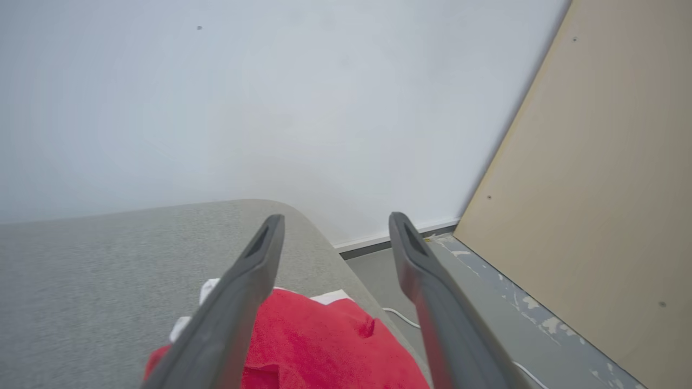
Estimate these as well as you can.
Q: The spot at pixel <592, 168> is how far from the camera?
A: 70.2 centimetres or so.
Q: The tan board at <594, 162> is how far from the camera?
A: 69.5 centimetres or so.
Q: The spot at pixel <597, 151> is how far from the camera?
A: 68.5 centimetres or so.
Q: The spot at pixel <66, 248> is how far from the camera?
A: 22.0 centimetres or so.
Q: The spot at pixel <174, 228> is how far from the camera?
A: 28.2 centimetres or so.
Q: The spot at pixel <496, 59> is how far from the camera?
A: 68.3 centimetres or so.
